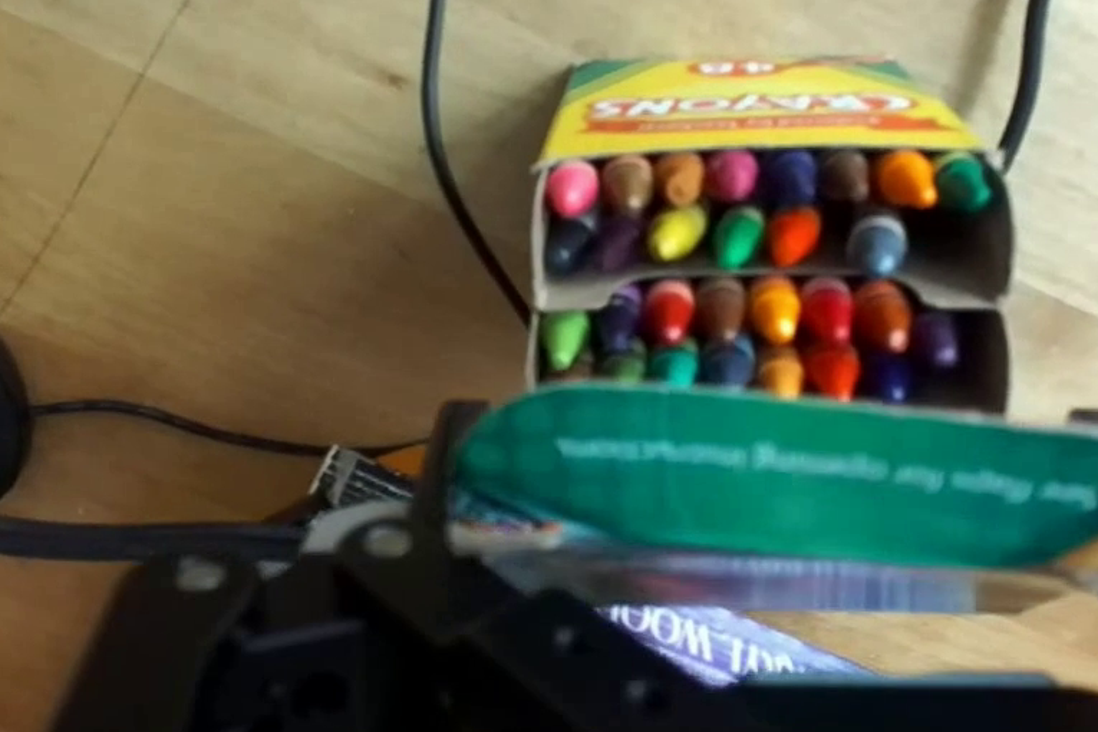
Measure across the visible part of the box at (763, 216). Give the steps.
True size ≈ 7.2 cm
Endpoints: (534, 193), (1012, 243)
Apparent size = √((1012 − 534)² + (243 − 193)²) = 481 px
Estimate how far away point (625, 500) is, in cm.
11.0
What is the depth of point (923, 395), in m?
0.155
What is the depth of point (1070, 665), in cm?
31.1
